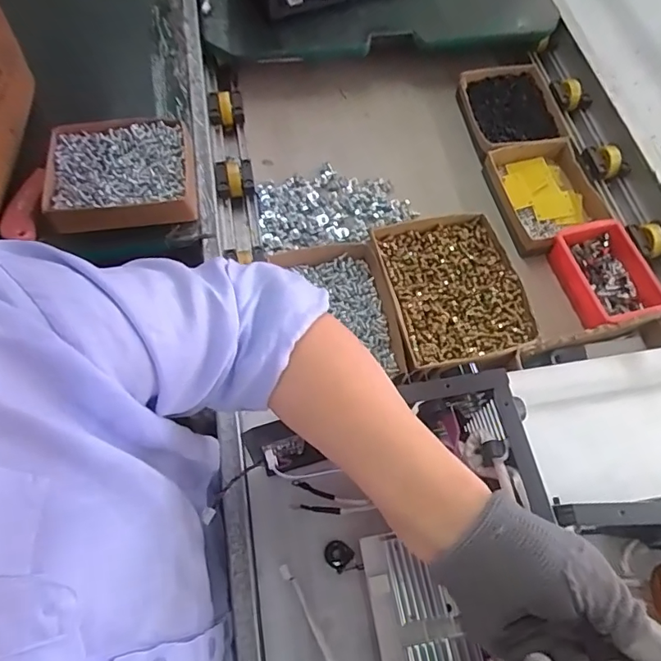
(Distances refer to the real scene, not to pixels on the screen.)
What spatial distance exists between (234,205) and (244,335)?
41.6 centimetres

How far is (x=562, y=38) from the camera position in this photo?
0.852m

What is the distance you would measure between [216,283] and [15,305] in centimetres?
12.5

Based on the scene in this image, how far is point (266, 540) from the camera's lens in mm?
477

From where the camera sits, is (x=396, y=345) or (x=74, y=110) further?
(x=74, y=110)

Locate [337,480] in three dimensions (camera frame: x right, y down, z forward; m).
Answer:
(0.007, 0.145, 0.480)

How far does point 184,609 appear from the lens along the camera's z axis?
1.056 feet

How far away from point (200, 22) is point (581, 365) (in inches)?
29.61

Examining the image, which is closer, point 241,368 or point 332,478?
point 241,368

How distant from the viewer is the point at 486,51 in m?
0.831

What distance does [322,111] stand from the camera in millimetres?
833

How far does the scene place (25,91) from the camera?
2.108ft

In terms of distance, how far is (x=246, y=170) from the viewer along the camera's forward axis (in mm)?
692

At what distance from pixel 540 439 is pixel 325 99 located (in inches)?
24.91

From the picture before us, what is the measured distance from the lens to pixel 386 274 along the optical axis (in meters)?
0.661

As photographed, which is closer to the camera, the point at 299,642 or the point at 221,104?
the point at 299,642

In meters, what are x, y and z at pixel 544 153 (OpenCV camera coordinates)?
(0.331, -0.273, 0.767)

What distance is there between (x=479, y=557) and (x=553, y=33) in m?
0.907

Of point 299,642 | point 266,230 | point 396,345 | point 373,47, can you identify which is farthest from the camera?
point 373,47

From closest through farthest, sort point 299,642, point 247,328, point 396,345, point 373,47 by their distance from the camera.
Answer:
point 247,328 → point 299,642 → point 396,345 → point 373,47

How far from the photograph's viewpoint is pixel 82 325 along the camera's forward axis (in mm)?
249

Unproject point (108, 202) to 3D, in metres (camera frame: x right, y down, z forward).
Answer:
(-0.268, -0.155, 0.600)

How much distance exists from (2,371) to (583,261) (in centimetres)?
69.1
